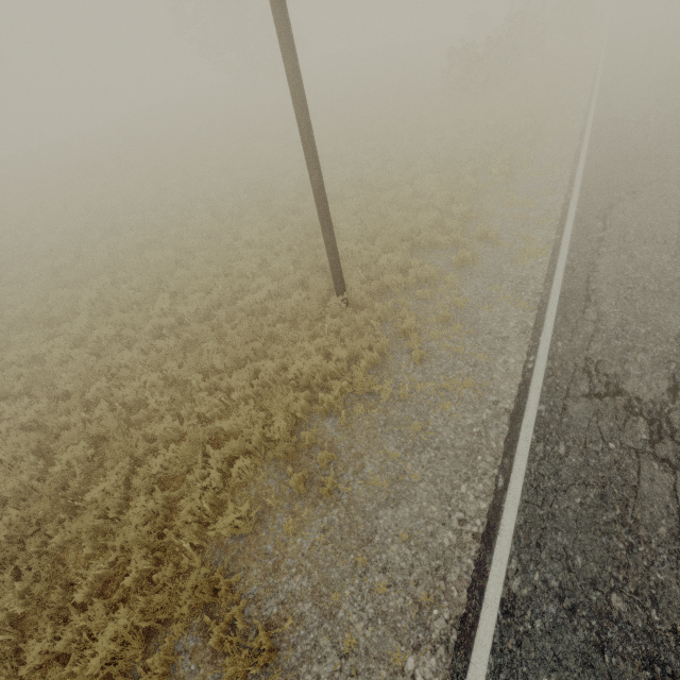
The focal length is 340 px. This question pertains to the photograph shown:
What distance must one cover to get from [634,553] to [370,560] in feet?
10.7

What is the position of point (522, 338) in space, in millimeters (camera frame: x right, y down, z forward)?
(3785, -33, 7062)

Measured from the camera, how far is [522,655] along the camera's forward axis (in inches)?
147

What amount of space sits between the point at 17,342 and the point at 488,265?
1341 centimetres

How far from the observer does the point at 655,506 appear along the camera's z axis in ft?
14.6

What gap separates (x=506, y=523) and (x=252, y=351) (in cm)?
574

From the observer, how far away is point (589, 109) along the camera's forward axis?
628 inches

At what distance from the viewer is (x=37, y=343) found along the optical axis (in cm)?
972

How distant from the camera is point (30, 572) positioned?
5.16 m

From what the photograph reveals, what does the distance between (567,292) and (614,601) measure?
19.1ft

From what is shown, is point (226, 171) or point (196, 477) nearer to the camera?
point (196, 477)

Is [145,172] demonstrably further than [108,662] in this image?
Yes

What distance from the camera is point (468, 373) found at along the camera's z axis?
6.71m

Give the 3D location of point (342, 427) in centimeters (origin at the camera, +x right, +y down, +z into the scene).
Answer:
(5, 163, 632)

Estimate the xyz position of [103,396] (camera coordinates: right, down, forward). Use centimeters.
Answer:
(-548, 132, 789)

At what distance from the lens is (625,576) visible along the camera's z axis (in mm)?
4012

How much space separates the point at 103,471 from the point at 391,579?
5.58 metres

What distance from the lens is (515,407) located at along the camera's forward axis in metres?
5.95

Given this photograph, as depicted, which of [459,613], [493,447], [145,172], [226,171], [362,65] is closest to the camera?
[459,613]

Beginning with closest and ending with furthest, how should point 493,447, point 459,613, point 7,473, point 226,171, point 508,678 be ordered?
point 508,678 → point 459,613 → point 493,447 → point 7,473 → point 226,171

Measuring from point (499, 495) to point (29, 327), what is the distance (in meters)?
13.1

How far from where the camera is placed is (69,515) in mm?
5953

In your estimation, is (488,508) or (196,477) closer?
(488,508)
